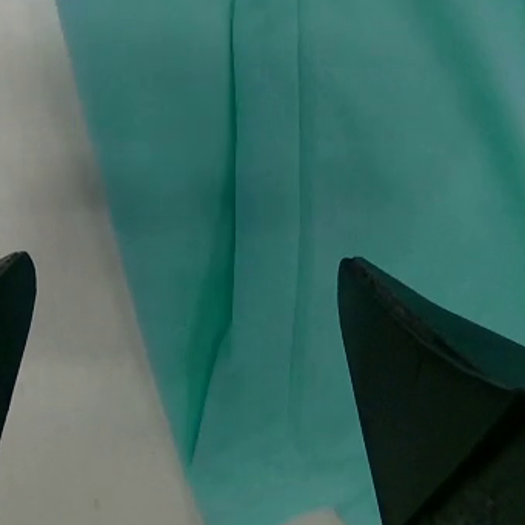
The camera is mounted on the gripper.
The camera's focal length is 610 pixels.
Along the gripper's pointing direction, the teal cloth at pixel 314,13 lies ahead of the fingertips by 119 millimeters.
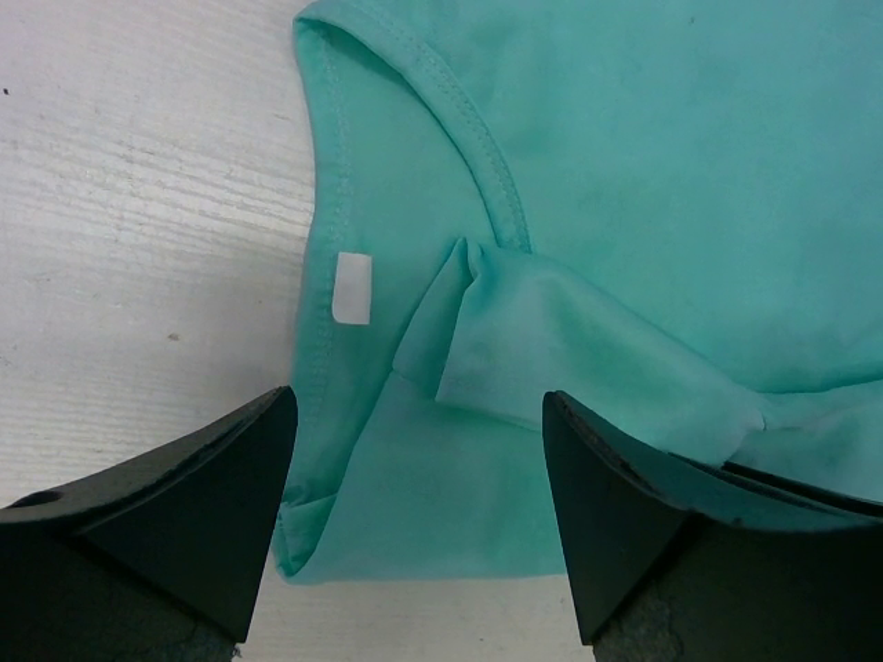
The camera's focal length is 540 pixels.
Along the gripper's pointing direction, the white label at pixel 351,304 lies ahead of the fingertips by 59 millimeters.
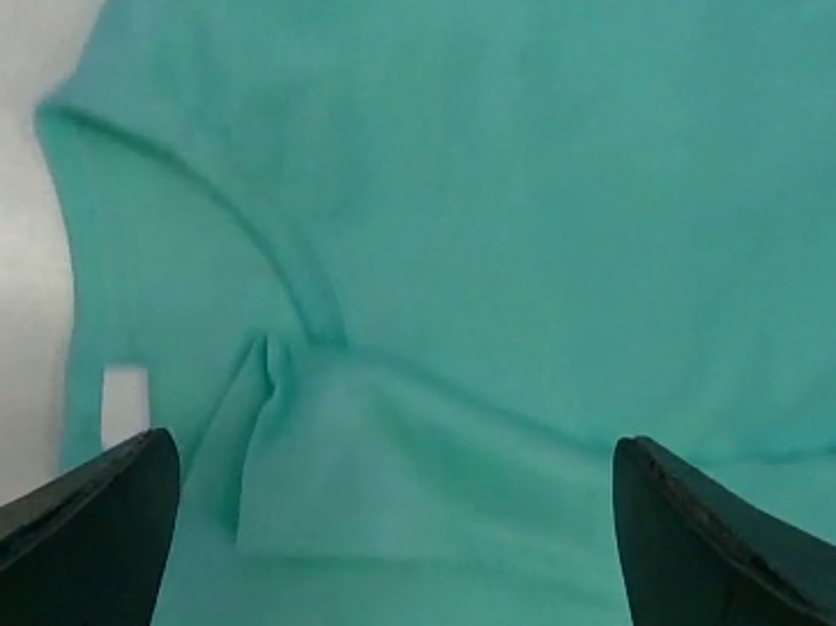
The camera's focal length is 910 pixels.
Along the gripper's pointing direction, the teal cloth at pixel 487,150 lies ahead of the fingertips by 180 millimeters.
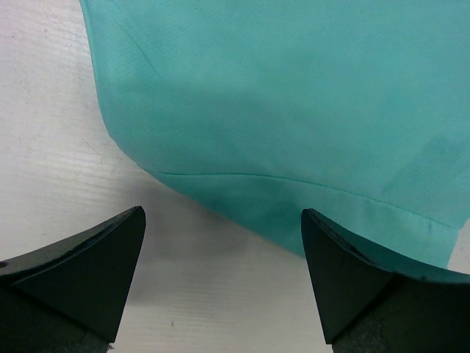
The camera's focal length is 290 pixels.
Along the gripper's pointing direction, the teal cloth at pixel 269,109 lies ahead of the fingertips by 45 millimeters.
